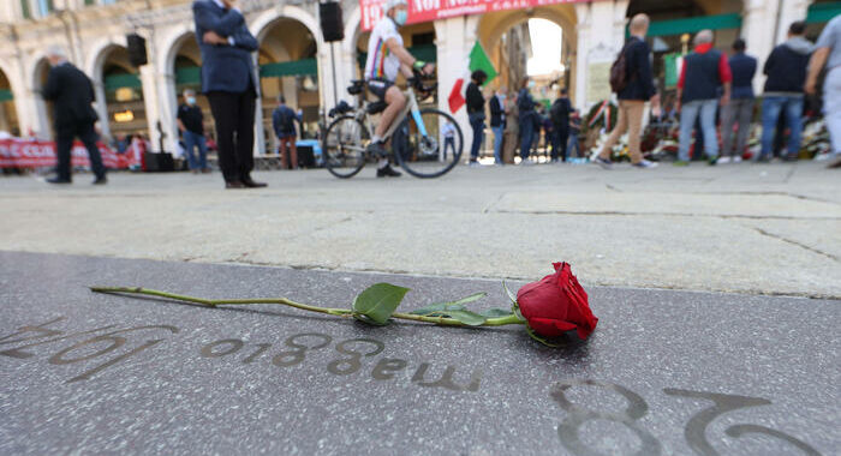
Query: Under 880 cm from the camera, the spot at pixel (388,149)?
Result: yep
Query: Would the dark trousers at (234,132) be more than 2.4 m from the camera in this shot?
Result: yep
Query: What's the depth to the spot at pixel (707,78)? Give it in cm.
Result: 671.9 cm
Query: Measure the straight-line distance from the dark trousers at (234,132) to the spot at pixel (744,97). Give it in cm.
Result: 663.3 cm
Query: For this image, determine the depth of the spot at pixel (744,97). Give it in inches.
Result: 279.5 in
